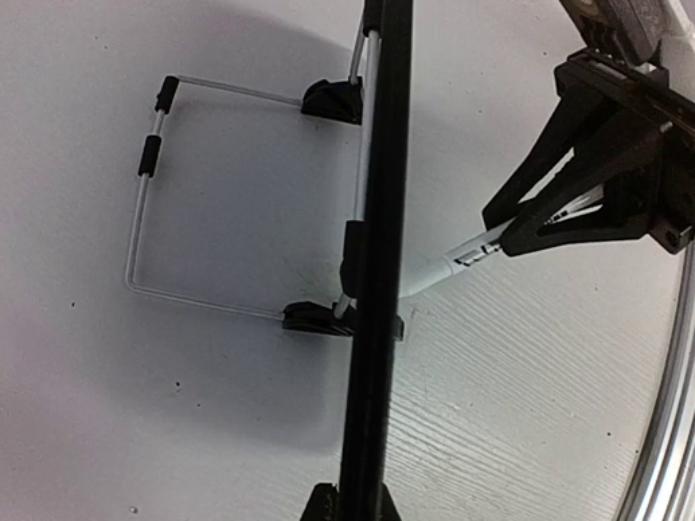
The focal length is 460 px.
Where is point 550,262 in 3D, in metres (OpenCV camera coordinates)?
(0.162, 0.001, 0.342)

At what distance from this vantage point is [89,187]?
266 millimetres

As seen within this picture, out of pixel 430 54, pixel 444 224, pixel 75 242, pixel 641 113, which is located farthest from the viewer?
pixel 430 54

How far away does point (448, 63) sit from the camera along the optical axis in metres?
0.377

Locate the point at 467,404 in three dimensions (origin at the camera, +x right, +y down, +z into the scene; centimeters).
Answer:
(8.0, 9.7, 29.0)

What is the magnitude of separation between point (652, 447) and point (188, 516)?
0.370 meters

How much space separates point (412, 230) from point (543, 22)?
336 mm

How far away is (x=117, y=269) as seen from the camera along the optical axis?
257 mm

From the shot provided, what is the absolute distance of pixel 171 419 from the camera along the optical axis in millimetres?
241

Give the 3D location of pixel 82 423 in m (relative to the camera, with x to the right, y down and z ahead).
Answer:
(-0.155, 0.095, 0.225)

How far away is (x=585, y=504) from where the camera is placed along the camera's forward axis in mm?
289

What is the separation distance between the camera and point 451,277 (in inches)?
12.35

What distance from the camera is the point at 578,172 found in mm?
169

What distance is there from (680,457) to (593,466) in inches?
4.38

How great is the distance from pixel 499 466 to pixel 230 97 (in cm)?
32.3

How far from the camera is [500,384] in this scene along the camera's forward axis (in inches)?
11.81

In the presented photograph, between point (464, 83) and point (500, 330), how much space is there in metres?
0.216

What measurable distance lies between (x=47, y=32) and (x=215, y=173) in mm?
205

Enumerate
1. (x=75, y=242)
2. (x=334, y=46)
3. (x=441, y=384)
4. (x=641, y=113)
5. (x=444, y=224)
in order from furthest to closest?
(x=334, y=46) > (x=444, y=224) > (x=441, y=384) > (x=75, y=242) > (x=641, y=113)

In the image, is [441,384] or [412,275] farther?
[441,384]

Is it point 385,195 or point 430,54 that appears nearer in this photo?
point 385,195

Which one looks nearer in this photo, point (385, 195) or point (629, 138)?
point (385, 195)

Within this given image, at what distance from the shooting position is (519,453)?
289 mm
